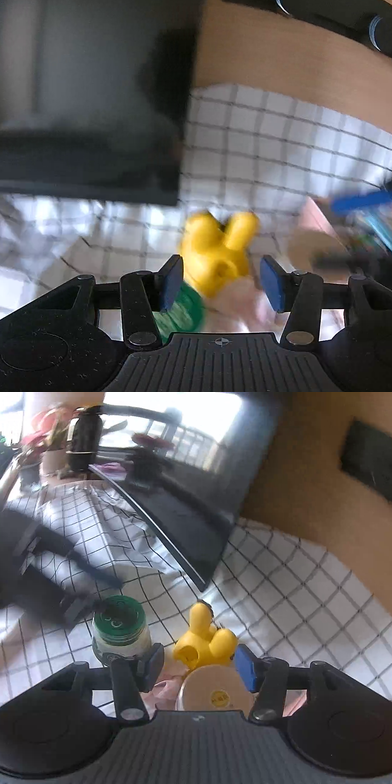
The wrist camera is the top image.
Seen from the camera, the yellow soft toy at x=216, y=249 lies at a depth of 0.285 meters.
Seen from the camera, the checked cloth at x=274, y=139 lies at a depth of 0.402 meters.
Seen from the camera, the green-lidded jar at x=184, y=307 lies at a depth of 0.205 meters.
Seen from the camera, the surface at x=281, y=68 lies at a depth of 0.365 meters.
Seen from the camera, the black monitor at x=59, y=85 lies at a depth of 0.204 meters.
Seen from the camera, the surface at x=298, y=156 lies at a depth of 0.410 meters.
